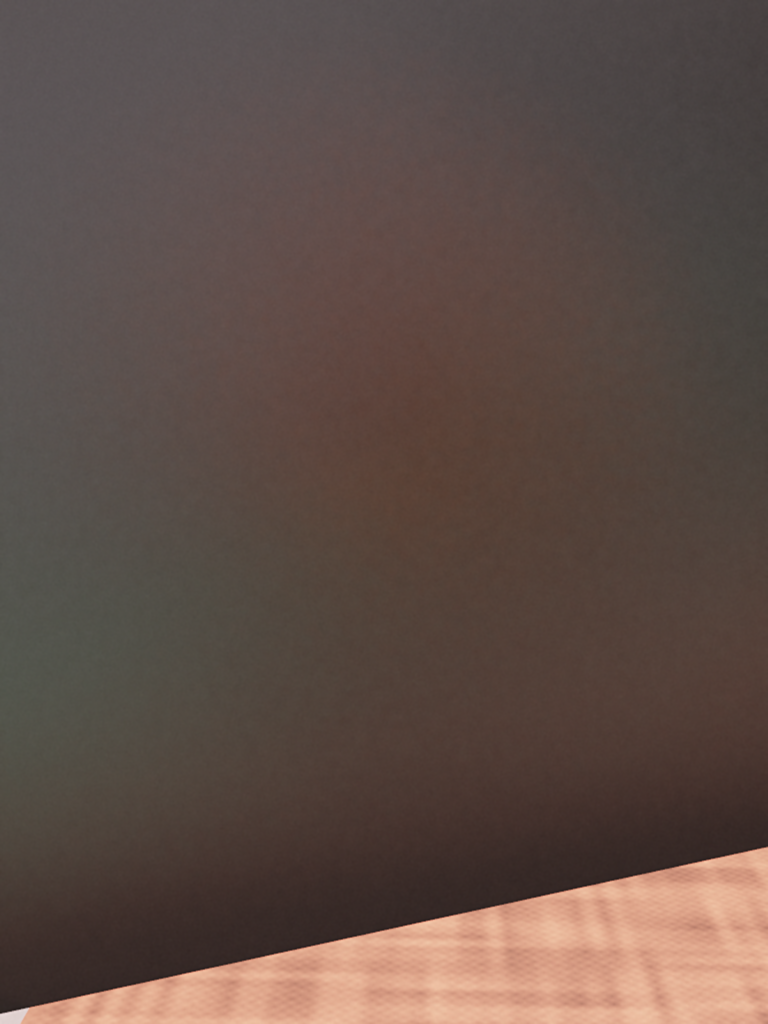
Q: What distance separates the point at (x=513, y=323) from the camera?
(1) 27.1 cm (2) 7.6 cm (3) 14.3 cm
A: 3
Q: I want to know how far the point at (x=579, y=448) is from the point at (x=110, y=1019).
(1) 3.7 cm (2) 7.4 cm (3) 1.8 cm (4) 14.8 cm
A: 2
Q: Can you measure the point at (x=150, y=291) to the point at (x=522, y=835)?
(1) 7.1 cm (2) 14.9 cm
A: 1
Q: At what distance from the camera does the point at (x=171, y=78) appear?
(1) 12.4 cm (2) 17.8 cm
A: 1
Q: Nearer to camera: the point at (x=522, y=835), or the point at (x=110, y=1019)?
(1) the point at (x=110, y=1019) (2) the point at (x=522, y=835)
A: 1
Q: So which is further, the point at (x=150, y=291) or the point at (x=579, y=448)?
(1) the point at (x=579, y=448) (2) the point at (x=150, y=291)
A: 1
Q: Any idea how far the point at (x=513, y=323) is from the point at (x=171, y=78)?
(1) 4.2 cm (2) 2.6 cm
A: 1
